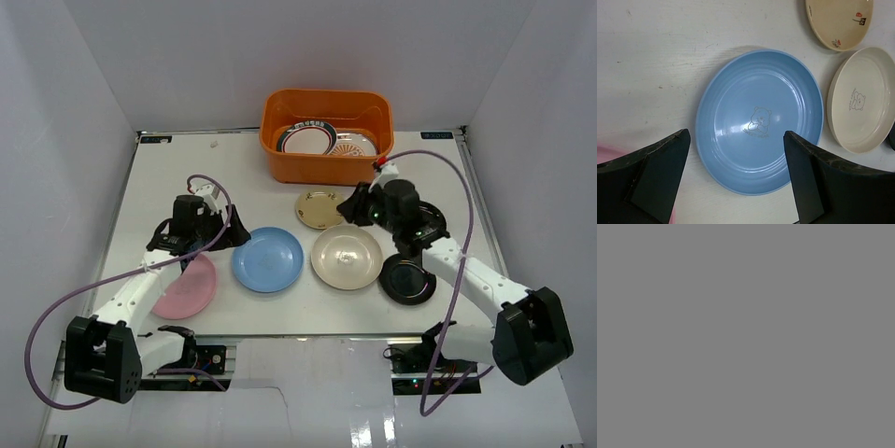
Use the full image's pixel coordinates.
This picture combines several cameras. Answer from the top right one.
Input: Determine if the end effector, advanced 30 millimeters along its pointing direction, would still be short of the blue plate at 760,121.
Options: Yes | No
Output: Yes
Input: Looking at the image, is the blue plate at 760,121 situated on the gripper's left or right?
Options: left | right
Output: right
